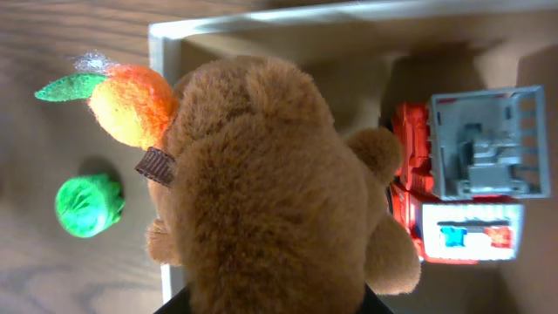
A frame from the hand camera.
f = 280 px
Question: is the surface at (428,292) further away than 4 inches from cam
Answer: Yes

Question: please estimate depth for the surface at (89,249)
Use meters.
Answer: The depth is 0.272 meters.

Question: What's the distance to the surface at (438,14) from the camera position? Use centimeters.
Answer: It's roughly 17.7 centimeters from the lens.

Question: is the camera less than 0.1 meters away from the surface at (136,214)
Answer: No

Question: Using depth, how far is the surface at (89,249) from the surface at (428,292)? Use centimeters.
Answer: approx 30.0 centimeters

